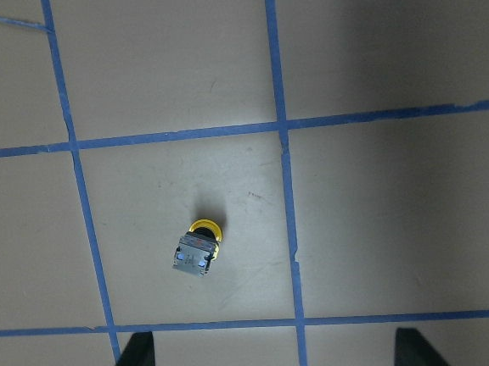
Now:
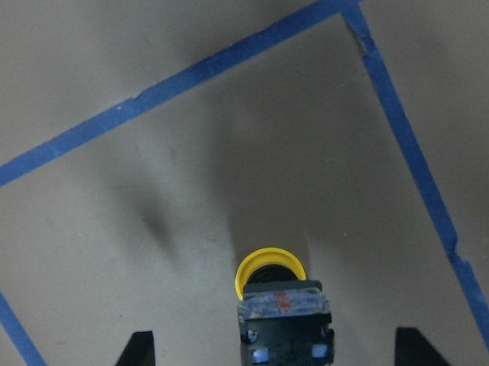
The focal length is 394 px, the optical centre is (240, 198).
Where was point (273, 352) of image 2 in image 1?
[185, 257]
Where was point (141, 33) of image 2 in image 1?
[187, 106]
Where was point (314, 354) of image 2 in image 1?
[199, 264]
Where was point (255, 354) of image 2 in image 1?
[179, 255]
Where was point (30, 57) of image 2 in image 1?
[136, 97]
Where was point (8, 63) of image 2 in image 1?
[125, 96]
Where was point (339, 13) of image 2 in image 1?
[277, 131]
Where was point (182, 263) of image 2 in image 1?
[169, 211]
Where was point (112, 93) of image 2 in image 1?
[166, 126]
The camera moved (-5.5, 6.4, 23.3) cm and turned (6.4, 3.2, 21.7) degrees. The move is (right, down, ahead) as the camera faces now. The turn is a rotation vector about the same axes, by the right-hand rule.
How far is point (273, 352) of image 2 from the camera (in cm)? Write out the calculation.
In image 1: (185, 257)
Lens distortion: small
Corrected for the turn = (185, 257) rotated by (-6.4, -3.2, -21.7) degrees = (196, 324)
Disparity in x = 196 - 273 = -77 px
Pixels from centre = 196 - 240 = -44 px
Depth = (focal length * move right - pixels from centre * move ahead) / disparity = (394 * (-5.5) - (-44) * 23.3) / (-77) = (-2167 - (-1025.2)) / (-77) = -1141.8 / (-77) = 14.8 cm
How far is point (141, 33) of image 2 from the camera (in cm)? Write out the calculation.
In image 1: (187, 106)
Lens distortion: small
Corrected for the turn = (187, 106) rotated by (-6.4, -3.2, -21.7) degrees = (144, 180)
Disparity in y = 180 - 33 = 147 px
Pixels from centre = 180 - 198 = -18 px
Depth = (focal length * move down - pixels from centre * move ahead) / disparity = (394 * 6.4 - (-18) * 23.3) / 147 = (2521.6 - (-419.4)) / 147 = 2941 / 147 = 20.0 cm
